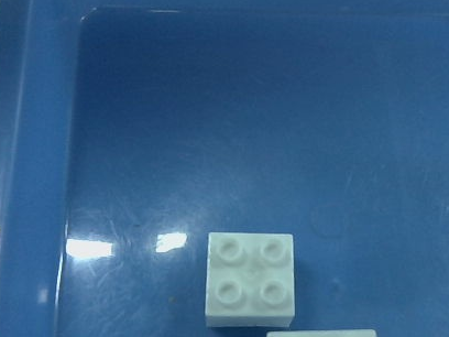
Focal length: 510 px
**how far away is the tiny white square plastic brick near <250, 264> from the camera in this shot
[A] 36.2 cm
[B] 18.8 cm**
B

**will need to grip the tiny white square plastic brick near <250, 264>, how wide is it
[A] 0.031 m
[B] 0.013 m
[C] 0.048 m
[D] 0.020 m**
A

